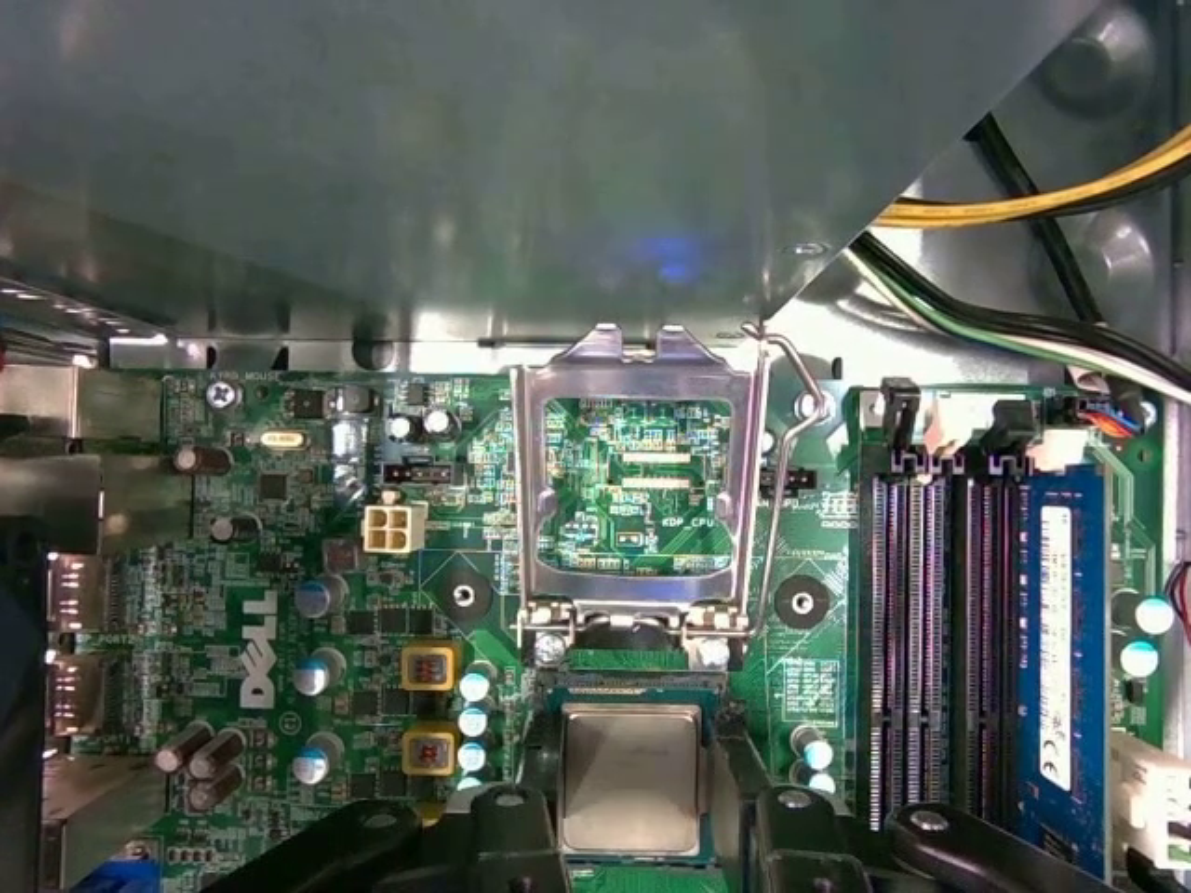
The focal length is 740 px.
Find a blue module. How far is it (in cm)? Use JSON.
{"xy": [1061, 653], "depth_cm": 14.0}
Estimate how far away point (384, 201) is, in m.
0.084
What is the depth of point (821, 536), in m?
0.164
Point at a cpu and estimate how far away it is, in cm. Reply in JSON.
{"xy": [633, 778], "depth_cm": 15.5}
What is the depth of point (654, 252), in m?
0.102
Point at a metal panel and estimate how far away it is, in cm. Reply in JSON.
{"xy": [466, 149], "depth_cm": 7.0}
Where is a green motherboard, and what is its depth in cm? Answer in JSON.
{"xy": [281, 557], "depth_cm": 16.5}
